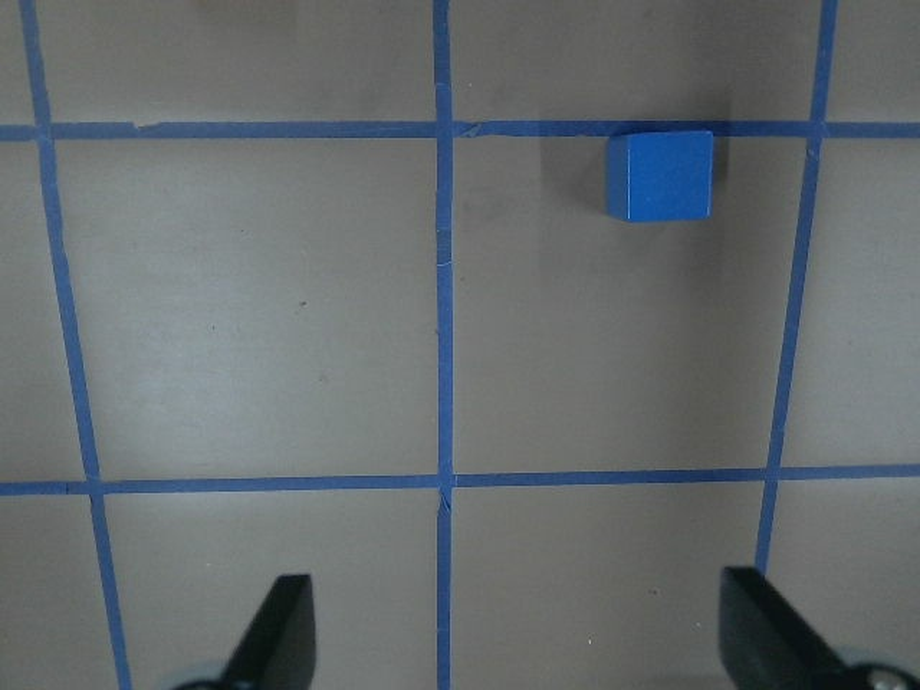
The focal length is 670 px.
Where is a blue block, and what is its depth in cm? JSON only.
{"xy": [659, 171], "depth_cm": 38.1}
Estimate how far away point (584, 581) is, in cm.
50.5
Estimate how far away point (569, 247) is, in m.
0.440
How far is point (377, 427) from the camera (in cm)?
46.6
